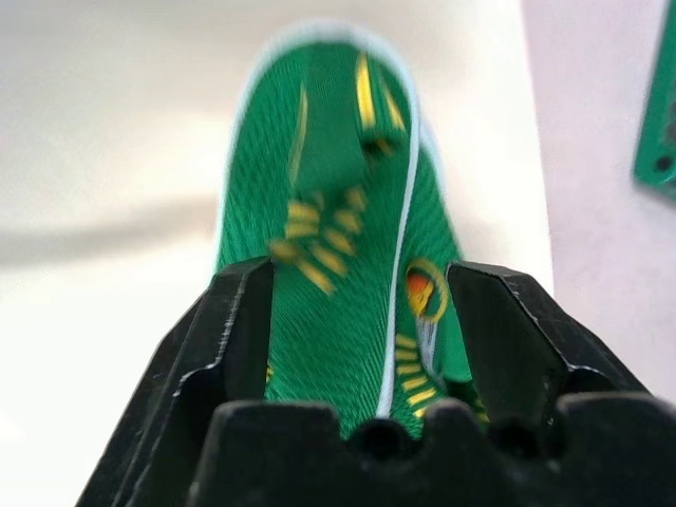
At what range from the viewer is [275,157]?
14.0 cm

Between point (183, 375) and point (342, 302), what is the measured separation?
0.081 meters

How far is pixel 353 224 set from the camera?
0.467 ft

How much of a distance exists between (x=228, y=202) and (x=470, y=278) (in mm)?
88

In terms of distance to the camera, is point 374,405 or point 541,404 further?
point 374,405

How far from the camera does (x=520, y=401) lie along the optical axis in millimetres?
71

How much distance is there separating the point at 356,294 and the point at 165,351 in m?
0.081

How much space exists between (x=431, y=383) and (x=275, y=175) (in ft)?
0.298

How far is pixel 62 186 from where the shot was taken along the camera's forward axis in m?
0.137

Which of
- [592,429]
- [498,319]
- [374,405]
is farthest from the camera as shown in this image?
[374,405]

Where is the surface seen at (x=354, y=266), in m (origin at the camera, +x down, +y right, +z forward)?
(0.004, 0.007, 0.141)

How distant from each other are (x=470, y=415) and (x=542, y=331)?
0.020m

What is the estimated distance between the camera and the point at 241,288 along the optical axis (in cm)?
7.7

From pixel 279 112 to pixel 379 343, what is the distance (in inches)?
3.37

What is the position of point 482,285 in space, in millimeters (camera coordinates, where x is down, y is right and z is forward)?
(7, 31, 86)

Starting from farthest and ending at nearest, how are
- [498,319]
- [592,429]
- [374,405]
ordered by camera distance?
[374,405] → [498,319] → [592,429]

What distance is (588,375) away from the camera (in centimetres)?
6.1

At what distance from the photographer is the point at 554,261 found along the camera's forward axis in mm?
250

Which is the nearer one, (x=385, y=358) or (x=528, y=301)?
(x=528, y=301)

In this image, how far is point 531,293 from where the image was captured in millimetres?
76

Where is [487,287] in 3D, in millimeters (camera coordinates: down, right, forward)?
(7, 31, 84)

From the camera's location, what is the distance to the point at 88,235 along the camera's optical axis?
0.141 metres

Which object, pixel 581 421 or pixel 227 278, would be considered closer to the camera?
pixel 581 421
